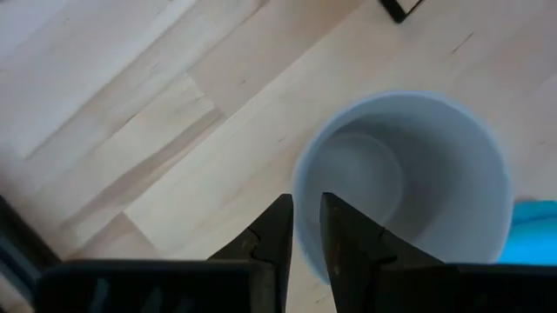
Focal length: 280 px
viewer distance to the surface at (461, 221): 15 cm
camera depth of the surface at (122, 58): 21 cm
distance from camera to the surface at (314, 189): 21 cm
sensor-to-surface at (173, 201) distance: 21 cm
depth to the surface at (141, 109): 21 cm
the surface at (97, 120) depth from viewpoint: 21 cm
